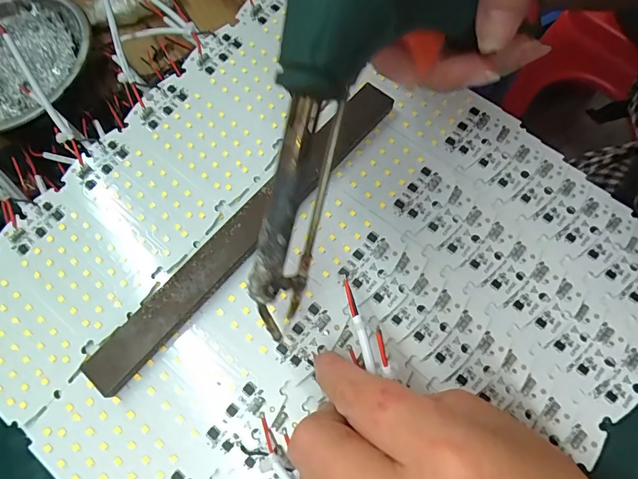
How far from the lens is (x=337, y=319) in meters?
0.216

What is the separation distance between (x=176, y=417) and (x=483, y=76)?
215 millimetres

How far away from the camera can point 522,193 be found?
0.244 metres

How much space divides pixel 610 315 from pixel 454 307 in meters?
0.082

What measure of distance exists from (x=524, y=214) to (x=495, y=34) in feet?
0.335

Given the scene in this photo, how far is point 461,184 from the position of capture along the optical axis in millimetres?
240

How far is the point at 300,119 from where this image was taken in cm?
15.9

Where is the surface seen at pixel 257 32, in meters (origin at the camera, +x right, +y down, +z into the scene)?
(-0.040, -0.133, 0.271)

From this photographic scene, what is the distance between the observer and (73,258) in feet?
0.737

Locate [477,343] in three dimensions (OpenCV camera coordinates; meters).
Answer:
(0.081, 0.054, 0.220)

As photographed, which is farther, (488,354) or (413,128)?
(413,128)

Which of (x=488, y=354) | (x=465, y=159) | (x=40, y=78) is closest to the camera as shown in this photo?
(x=488, y=354)

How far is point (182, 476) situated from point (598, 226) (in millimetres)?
253

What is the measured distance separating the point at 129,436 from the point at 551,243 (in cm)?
24.0

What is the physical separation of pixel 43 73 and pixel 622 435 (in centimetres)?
43.3

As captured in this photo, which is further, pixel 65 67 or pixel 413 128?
pixel 65 67

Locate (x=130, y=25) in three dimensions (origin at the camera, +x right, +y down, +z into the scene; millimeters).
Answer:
(-155, -176, 341)

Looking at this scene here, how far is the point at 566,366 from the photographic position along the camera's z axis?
22.0 centimetres

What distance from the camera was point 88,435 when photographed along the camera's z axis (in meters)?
0.199

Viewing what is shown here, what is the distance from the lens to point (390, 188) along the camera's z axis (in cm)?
23.9

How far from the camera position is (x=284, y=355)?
0.211m

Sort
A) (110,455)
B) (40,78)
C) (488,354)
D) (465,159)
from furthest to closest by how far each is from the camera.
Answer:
(40,78) → (465,159) → (488,354) → (110,455)

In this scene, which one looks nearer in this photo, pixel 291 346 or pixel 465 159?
pixel 291 346
